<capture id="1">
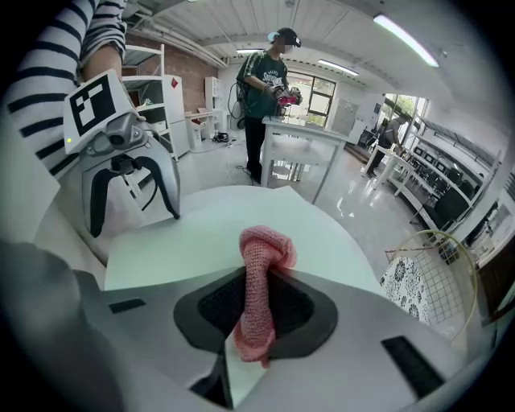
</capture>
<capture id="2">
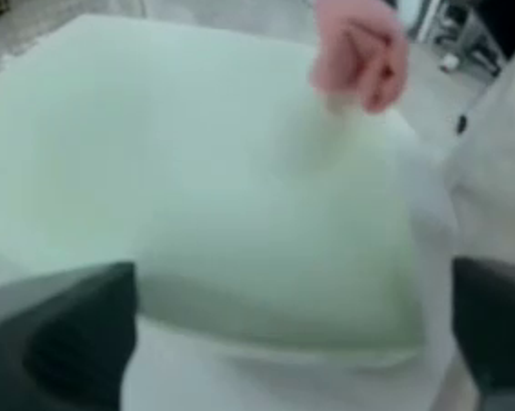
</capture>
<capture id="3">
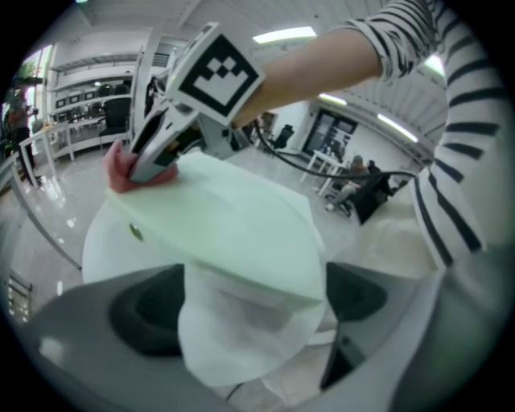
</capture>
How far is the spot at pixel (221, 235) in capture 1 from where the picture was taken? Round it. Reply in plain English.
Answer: The camera is 14 centimeters from the spot at pixel (221, 235) in capture 1.
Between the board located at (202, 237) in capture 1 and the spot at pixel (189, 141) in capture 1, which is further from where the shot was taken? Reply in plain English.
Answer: The spot at pixel (189, 141) in capture 1 is the farther one.
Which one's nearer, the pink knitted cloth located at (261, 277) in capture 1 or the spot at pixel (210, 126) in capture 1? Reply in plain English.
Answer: The pink knitted cloth located at (261, 277) in capture 1 is closer to the camera.
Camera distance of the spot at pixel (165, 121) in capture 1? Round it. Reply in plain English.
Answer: Estimated at 137 centimeters.
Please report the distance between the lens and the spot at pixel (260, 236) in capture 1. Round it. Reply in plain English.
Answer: 11 centimeters.
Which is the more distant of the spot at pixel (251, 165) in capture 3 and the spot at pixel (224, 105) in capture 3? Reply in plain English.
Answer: the spot at pixel (251, 165) in capture 3
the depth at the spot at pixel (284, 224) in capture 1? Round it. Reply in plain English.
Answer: 16 centimeters from the camera.
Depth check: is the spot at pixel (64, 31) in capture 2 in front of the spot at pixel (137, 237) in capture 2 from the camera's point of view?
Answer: no
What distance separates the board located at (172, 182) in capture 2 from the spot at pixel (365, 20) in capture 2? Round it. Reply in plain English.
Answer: Approximately 12 centimeters.
